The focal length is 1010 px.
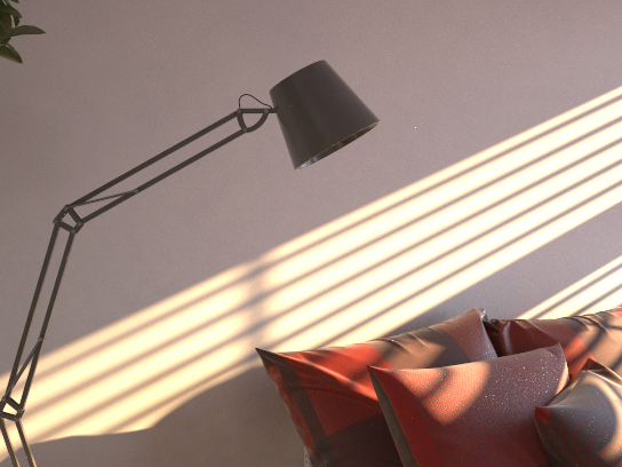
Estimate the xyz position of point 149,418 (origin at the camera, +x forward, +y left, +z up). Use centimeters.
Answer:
(248, 39, -45)

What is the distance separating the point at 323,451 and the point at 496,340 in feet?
2.14

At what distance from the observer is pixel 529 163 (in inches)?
122

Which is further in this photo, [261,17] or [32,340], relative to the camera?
[261,17]

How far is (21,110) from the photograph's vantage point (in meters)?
2.31

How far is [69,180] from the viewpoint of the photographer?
7.76 ft

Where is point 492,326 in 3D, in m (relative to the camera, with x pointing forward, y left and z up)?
(2.79, -0.51, -0.26)

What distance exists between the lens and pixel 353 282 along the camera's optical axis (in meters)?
2.78

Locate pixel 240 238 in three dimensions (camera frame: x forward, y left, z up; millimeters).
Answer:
(2596, 176, -15)

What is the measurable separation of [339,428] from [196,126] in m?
0.81

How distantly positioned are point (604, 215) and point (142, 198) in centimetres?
159

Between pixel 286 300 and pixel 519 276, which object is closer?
pixel 286 300

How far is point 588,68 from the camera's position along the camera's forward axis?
3214 millimetres

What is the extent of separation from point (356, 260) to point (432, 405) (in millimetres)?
669

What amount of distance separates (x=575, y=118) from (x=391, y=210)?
30.3 inches

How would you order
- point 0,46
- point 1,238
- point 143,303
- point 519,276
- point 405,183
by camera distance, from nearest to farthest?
point 0,46
point 1,238
point 143,303
point 405,183
point 519,276

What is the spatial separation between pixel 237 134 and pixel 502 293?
1.32m

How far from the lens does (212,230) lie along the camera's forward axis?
2.55 m

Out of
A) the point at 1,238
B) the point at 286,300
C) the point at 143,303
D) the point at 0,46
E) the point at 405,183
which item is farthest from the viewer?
the point at 405,183

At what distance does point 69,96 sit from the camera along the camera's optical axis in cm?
236

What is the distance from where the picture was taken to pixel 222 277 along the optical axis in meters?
2.57

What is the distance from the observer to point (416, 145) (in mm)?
2872

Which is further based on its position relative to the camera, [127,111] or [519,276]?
[519,276]
